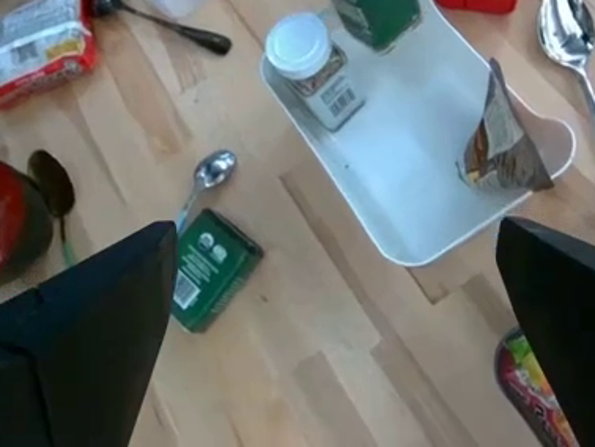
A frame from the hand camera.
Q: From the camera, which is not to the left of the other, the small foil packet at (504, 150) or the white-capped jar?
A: The small foil packet
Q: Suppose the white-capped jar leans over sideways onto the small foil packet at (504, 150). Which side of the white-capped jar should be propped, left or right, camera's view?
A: Right
